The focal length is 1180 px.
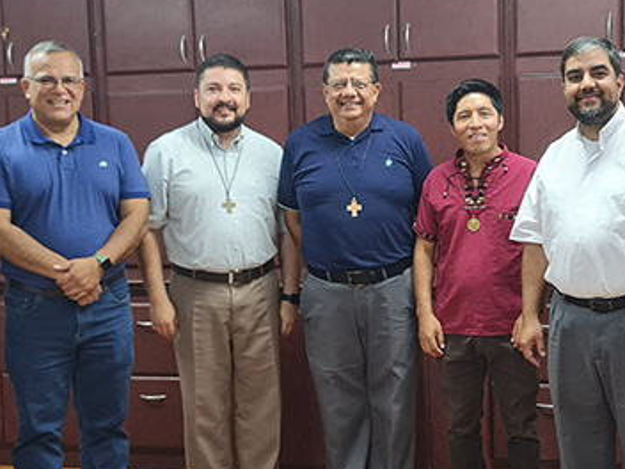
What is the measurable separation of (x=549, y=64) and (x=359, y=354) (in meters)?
1.42

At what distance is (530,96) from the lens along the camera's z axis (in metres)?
4.59

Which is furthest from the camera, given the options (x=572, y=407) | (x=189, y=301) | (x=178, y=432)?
(x=178, y=432)

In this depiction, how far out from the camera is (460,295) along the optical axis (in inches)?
150

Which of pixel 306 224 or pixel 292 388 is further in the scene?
pixel 292 388

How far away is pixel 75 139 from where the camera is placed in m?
3.80

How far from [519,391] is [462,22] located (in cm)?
161

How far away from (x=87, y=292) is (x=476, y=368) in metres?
1.28

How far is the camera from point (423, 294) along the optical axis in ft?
12.8

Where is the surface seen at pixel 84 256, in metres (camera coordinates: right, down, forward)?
(-0.71, 0.07, 3.72)

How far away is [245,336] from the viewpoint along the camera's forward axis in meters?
4.12

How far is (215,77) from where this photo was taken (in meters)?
4.07

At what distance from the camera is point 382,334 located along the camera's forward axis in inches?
156

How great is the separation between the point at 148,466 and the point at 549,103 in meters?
2.28

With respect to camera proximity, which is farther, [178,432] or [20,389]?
[178,432]

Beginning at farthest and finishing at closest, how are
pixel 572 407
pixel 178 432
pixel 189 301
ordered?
pixel 178 432 → pixel 189 301 → pixel 572 407

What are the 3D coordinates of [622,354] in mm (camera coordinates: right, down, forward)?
(885, 342, 3308)

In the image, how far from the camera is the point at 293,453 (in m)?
4.81

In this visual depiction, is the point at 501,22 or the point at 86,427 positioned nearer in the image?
the point at 86,427

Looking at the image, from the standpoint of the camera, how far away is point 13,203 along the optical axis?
372 centimetres

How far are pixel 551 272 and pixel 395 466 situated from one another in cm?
99

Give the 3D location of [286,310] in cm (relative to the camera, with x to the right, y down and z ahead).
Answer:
(-9, 27, 421)

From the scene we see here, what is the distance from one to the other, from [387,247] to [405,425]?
2.02ft
